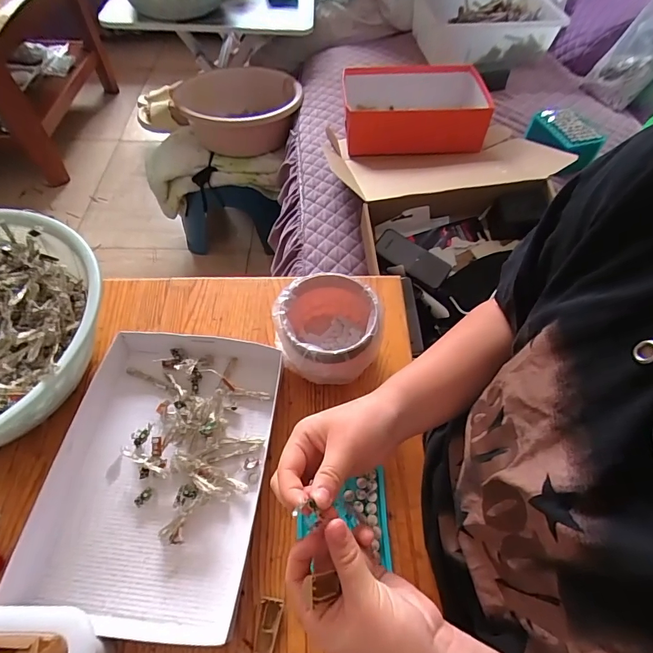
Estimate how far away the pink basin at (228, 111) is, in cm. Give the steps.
Endpoints: (171, 98), (302, 98)
Real size ≈ 36.4 cm
Size in pixels = 302 − 171 = 131 px
Focal length ≈ 410 px
Distance = focal length × real size / size in pixels = 410 × 36.4 / 131 = 113.9 cm
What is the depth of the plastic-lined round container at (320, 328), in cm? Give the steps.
Endpoints: (327, 273), (327, 384)
Real size ≈ 13.9 cm
Size in pixels = 384 − 273 = 111 px
Distance = focal length × real size / size in pixels = 410 × 13.9 / 111 = 51.3 cm
